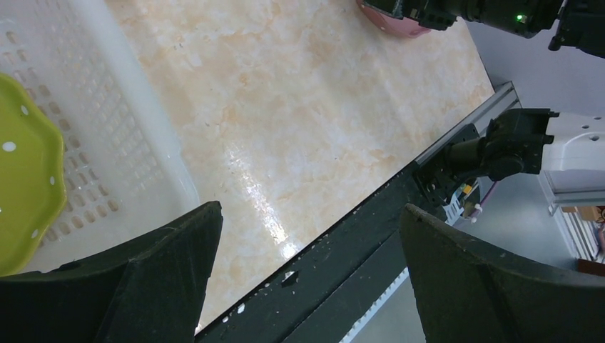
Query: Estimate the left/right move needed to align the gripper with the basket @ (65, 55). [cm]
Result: 18.6 cm left, roughly.
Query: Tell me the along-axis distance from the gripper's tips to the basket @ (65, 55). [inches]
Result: 5.4 in.
